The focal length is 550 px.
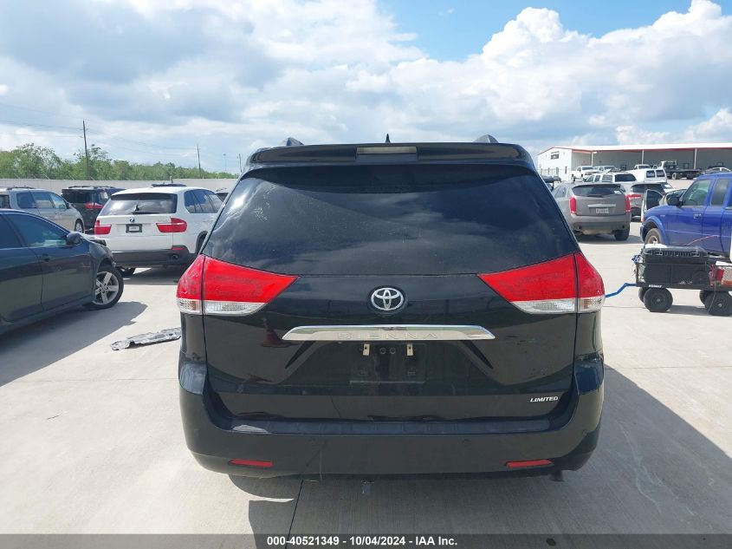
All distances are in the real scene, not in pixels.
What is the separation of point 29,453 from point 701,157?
263 feet

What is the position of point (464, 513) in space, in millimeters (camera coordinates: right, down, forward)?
(545, 1314, 3021)

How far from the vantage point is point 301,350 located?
2.42 meters

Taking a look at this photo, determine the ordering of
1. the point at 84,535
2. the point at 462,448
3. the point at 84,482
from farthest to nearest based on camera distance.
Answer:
the point at 84,482
the point at 84,535
the point at 462,448

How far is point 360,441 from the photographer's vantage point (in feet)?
7.82

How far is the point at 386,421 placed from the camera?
243cm

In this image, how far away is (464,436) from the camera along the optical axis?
237cm

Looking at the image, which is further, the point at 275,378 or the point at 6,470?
the point at 6,470

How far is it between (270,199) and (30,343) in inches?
215

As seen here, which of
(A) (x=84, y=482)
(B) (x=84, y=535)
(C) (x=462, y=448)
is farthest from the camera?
(A) (x=84, y=482)

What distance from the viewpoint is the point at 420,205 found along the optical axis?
252 centimetres

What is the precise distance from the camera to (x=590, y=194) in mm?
16203

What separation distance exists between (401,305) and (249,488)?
173 cm

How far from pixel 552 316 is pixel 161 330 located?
5.75 meters

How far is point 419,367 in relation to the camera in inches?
95.0

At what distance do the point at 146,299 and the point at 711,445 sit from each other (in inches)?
319

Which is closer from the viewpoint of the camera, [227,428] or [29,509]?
[227,428]

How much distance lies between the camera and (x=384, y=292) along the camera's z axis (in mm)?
2361

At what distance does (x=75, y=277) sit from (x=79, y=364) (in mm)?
2283

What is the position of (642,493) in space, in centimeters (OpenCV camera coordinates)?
(160, 127, 318)

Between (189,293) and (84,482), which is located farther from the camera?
(84,482)

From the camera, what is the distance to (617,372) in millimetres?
5168

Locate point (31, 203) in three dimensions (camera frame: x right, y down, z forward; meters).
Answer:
(-10.34, -2.20, 16.94)
